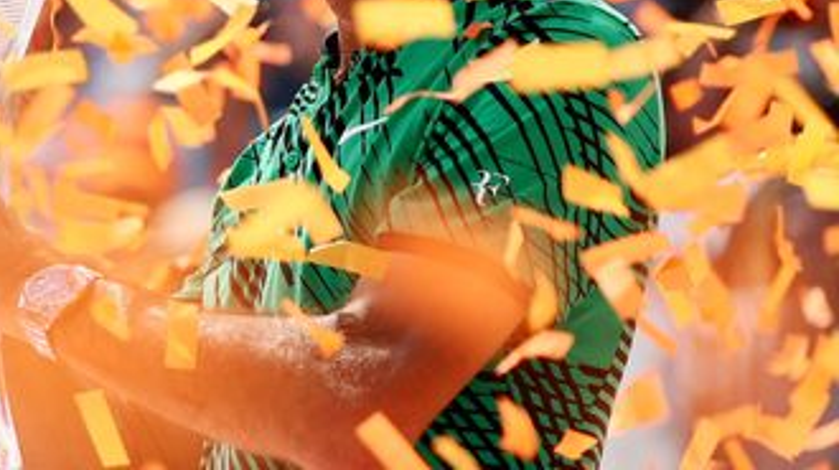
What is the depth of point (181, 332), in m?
6.106
